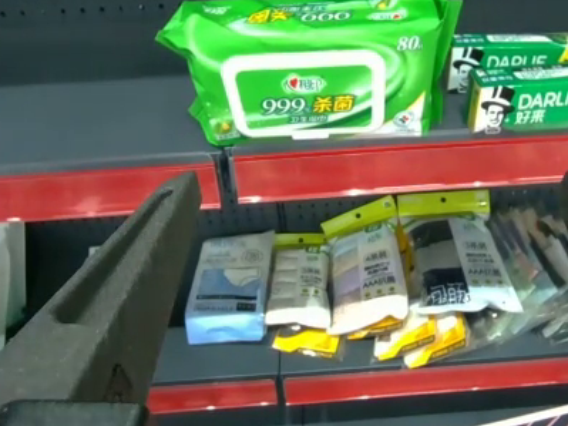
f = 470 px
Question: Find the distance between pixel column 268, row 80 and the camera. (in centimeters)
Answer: The camera is 33.1 centimetres from pixel column 268, row 80.

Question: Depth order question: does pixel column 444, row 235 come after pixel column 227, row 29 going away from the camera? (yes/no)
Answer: Yes

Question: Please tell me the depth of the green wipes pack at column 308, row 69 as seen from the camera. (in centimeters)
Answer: 32.3 centimetres.

